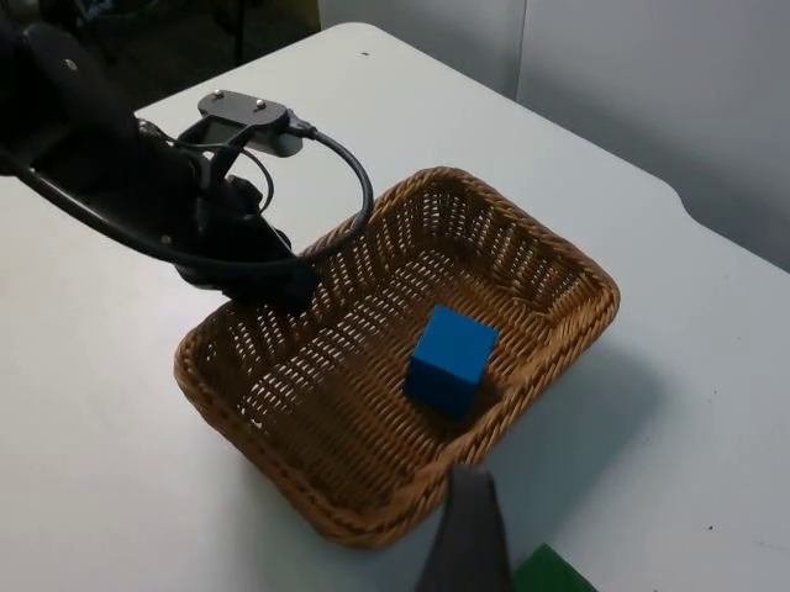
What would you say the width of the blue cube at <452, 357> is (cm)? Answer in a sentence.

The true width of the blue cube at <452, 357> is 5cm.

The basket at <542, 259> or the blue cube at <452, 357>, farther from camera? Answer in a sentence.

Depth comparison of the basket at <542, 259> and the blue cube at <452, 357>: the farther is the basket.

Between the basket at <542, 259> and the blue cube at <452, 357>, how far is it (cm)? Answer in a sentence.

The blue cube at <452, 357> and the basket at <542, 259> are 14cm apart.

